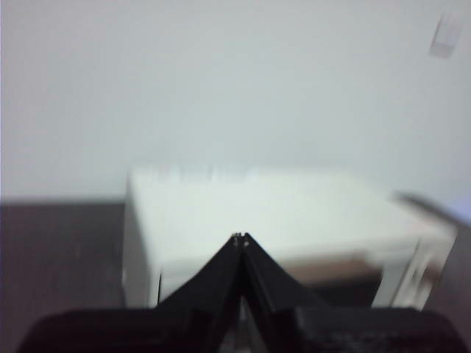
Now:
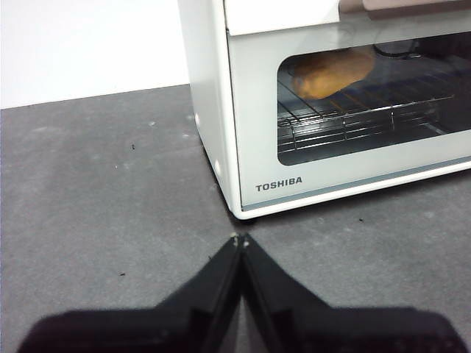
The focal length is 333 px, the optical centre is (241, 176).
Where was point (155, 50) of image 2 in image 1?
[96, 172]
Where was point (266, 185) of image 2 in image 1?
out of view
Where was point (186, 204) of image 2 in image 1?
out of view
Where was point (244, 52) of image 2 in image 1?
hidden
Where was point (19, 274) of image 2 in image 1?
out of view
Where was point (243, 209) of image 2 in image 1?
out of view
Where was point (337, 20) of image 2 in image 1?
hidden
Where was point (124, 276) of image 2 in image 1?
out of view
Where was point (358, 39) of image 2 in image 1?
hidden
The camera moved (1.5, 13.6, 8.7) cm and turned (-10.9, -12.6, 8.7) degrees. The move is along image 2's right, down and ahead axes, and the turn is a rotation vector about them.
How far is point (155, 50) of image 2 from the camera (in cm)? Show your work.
In image 1: (96, 172)
Lens distortion: small
Without the rotation = (96, 172) rotated by (10.9, 12.6, -8.7) degrees = (172, 126)
Parallax in y = 126 - 50 = 76 px
Pixels from centre = 126 - 176 = -50 px
Depth = (focal length * move down - pixels from centre * move ahead) / parallax = (333 * 13.6 - (-50) * 8.7) / 76 = (4528.8 - (-435)) / 76 = 4963.8 / 76 = 65.3 cm
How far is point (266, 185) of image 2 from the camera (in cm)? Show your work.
In image 1: out of view, so can't triangulate
Depth by eye: about 27.6 cm
